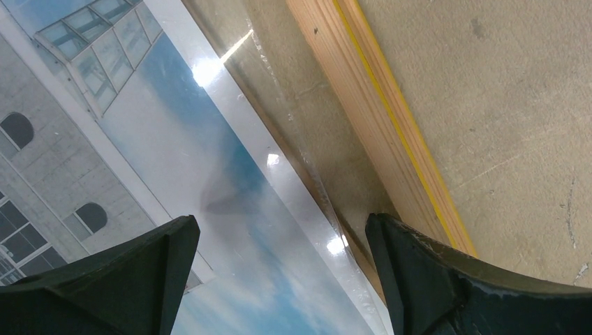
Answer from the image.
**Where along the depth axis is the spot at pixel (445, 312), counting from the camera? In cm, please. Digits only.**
7.9

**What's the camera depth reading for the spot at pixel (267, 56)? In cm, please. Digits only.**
13.4

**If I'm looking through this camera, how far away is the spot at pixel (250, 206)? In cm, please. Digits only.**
15.8

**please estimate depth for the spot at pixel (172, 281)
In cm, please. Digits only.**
11.8

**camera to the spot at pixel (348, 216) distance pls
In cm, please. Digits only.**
15.3

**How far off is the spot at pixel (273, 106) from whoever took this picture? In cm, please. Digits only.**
14.0

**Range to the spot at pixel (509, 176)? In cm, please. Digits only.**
13.5

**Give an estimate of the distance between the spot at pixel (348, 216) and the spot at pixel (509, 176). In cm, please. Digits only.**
7.6

